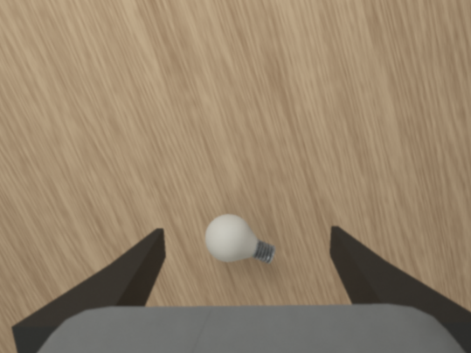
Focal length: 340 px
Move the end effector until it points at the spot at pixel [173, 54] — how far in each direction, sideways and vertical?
left by 5.7 cm; up by 9.7 cm

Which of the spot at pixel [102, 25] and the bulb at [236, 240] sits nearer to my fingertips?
the bulb at [236, 240]

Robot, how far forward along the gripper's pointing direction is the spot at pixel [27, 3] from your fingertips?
approximately 12.1 cm

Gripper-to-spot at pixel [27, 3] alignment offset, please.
left by 16.4 cm; up by 13.3 cm

